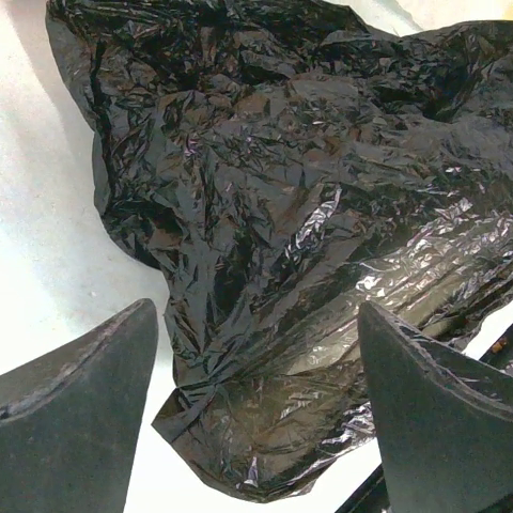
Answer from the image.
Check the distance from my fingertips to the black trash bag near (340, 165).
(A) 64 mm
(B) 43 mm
A
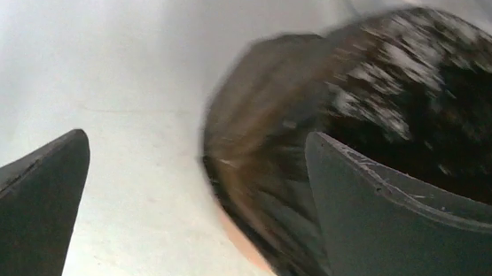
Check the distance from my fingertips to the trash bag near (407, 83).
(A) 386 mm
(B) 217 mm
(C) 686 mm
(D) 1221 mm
B
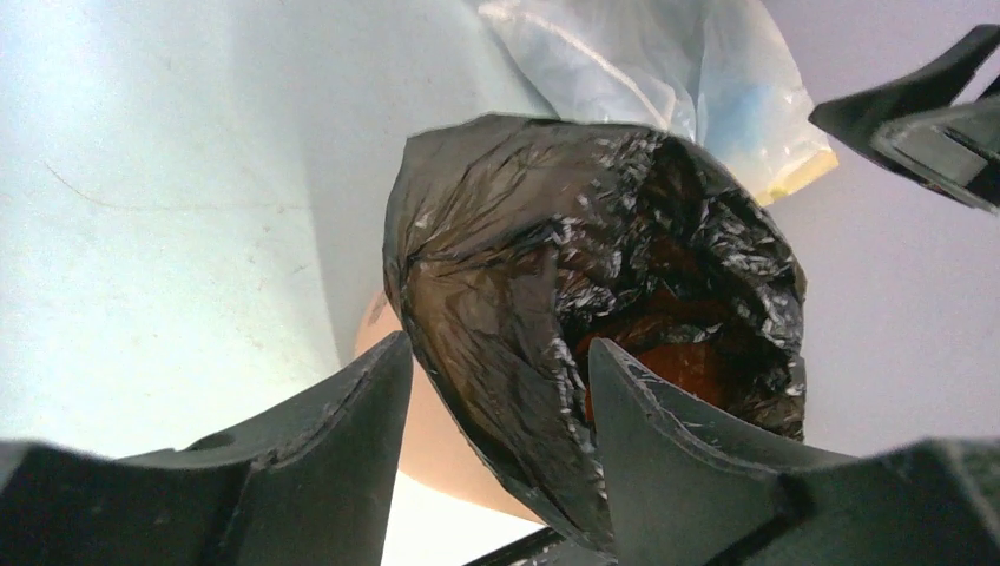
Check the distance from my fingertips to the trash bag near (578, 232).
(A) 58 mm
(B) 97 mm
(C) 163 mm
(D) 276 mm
B
